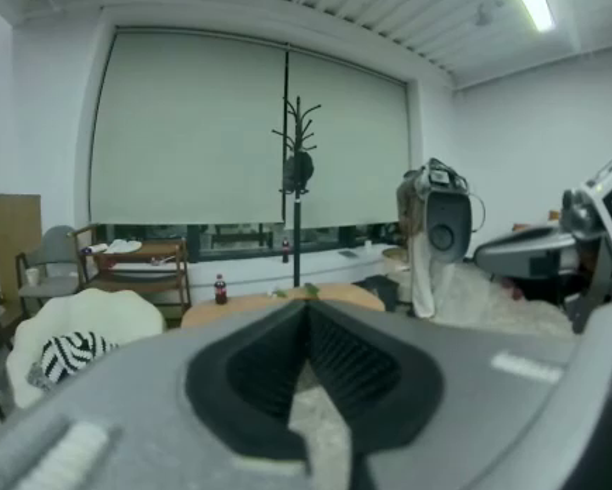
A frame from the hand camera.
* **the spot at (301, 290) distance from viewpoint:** 49.1 in.
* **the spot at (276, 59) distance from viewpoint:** 58.0 in.
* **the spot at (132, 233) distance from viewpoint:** 68.0 in.
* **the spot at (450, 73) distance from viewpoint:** 82.0 in.
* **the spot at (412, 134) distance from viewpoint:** 88.2 in.
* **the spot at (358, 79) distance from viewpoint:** 72.5 in.
